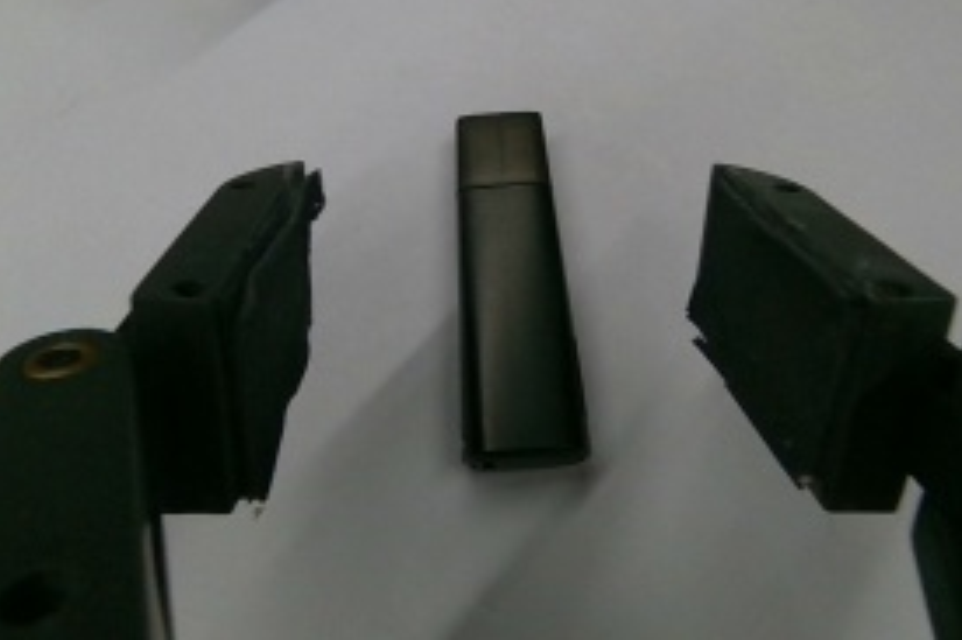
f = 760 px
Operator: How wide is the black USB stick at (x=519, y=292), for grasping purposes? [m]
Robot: ~0.017m
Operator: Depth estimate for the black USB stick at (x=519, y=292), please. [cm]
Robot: ~12.0cm
